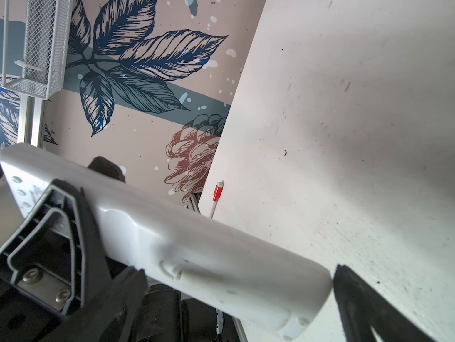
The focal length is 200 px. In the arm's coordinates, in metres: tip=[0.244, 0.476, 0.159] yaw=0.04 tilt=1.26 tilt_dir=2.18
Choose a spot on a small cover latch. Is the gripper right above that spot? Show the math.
Small cover latch: pixel (170, 267)
Spot straight below the gripper: (235, 275)
Offset right in the image ≈ -0.023 m
Offset up in the image ≈ 0.004 m
Image right, in the arm's axes = (cos(yaw), sin(yaw)) = (cos(0.04), sin(0.04)) = (0.999, 0.040)
Image up, in the arm's axes = (-sin(yaw), cos(yaw)) = (-0.040, 0.999)
Move = offset right × image right + offset up × image up = -0.023 × (0.999, 0.040) + 0.004 × (-0.040, 0.999) = (-0.023, 0.003) m
New position = tip + move = (0.244, 0.476) + (-0.023, 0.003) = (0.221, 0.479) m
Distance to move = √((-0.023)² + 0.003²) = 0.023 m
Lined up (within 0.02 m)? 0.023 ≥ 0.02, so no
